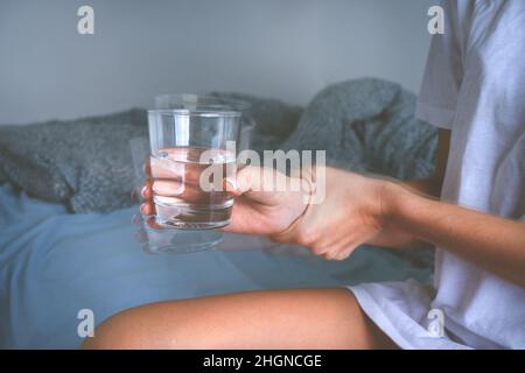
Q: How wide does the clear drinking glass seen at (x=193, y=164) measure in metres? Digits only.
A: 0.067
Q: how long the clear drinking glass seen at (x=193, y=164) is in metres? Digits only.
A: 0.100
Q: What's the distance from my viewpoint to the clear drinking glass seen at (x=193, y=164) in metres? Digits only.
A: 0.641
